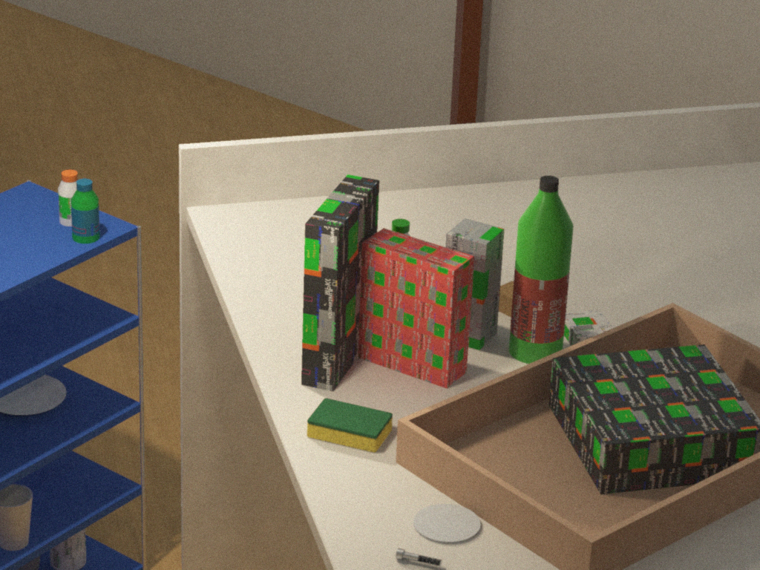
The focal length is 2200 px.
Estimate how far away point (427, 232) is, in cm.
396.8
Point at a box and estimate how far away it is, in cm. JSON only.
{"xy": [652, 417], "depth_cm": 325.9}
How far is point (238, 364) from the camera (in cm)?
420.9
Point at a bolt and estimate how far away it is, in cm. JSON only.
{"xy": [416, 557], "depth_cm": 305.8}
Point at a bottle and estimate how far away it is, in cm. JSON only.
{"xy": [541, 276], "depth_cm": 348.7}
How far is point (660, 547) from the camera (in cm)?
311.2
